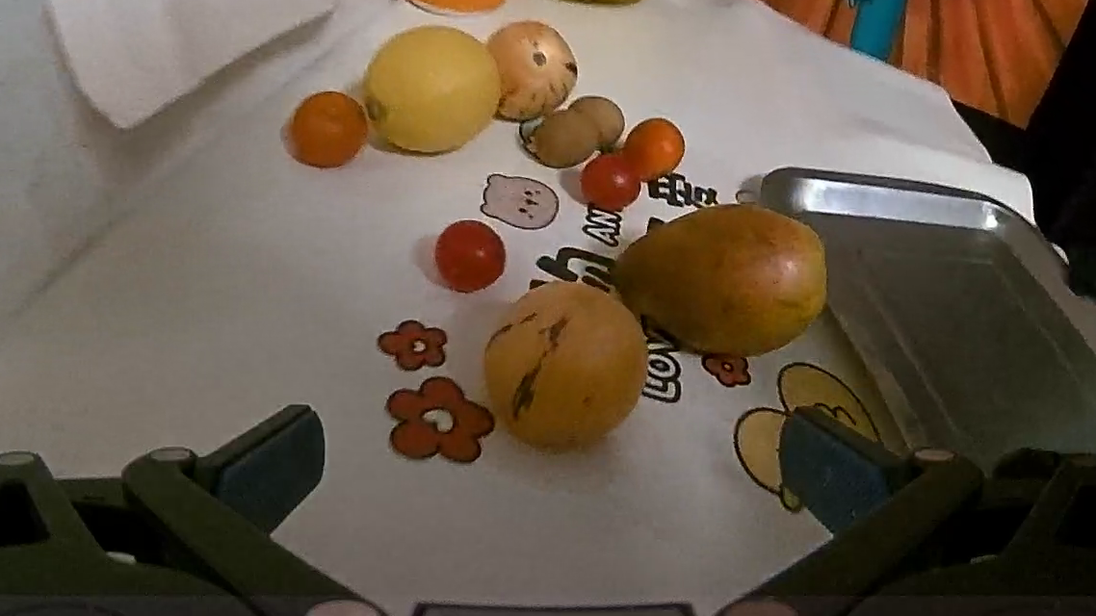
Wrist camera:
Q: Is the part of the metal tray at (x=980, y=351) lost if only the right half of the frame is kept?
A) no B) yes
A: A
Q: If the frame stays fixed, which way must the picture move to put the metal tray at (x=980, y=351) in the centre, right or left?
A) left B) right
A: A
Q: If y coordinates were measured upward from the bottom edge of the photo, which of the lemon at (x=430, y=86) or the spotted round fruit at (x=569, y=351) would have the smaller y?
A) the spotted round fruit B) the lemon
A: A
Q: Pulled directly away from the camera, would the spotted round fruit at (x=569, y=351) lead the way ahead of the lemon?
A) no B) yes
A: A
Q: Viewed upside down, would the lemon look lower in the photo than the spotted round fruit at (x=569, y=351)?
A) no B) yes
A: B
